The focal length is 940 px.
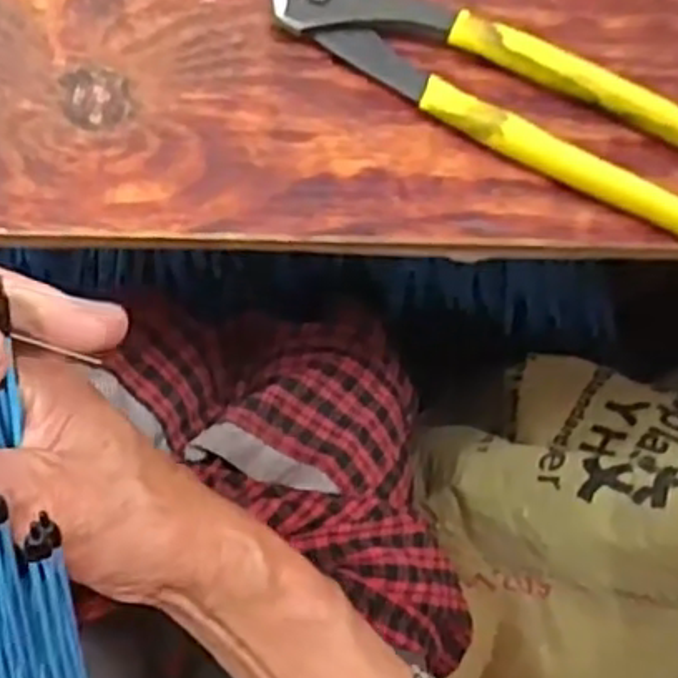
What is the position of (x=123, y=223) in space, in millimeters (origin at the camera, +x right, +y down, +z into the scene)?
(-87, -45, 380)

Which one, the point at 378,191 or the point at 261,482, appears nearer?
the point at 378,191

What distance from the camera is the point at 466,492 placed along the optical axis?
32.81 inches

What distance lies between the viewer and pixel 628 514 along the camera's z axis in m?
0.685

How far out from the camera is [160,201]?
1.265ft

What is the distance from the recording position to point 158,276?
96.2 cm

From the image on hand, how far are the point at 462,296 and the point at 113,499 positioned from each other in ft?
2.451

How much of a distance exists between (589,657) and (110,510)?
2.115 feet

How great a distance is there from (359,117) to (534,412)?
0.578 metres

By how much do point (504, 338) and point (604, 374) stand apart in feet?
0.452

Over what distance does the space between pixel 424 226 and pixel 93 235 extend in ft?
0.436

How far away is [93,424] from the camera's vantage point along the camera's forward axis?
29.9 centimetres

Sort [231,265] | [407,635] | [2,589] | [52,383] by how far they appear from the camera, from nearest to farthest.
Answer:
[52,383] < [2,589] < [407,635] < [231,265]

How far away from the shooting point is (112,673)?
0.540 metres

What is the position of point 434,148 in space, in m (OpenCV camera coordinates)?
(0.037, -0.076, 0.411)

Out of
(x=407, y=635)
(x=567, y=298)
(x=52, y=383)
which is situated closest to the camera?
(x=52, y=383)

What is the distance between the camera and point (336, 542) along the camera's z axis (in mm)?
549

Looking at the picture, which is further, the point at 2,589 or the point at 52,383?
the point at 2,589

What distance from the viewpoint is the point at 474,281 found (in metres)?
1.002

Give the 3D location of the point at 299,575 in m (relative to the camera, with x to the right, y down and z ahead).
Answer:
(-0.014, 0.081, 0.315)

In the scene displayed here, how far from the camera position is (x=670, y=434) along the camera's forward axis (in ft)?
2.749

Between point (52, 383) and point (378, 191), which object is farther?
point (378, 191)

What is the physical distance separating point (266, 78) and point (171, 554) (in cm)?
20.7
